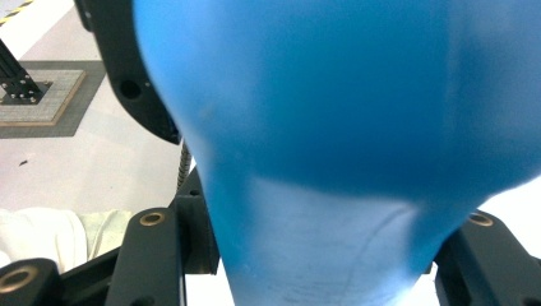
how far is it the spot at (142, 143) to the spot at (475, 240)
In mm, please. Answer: 475 millimeters
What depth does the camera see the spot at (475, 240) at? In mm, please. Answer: 63 millimeters, roughly.
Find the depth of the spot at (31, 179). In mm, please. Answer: The camera is 412 millimeters from the spot at (31, 179).
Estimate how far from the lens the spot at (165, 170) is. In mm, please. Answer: Looks like 425 millimeters.
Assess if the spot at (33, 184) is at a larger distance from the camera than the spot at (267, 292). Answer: Yes
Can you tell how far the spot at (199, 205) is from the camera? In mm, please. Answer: The camera is 77 millimeters from the spot at (199, 205).
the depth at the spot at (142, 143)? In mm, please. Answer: That's 460 millimeters.
